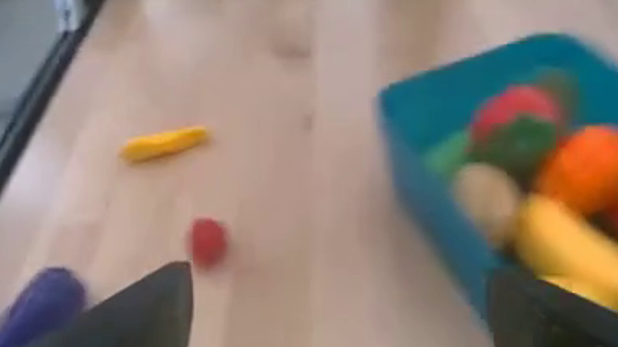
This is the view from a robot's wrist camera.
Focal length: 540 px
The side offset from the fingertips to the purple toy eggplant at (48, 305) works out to fifteen centimetres left.
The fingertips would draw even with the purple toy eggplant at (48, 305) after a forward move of sixteen centimetres.
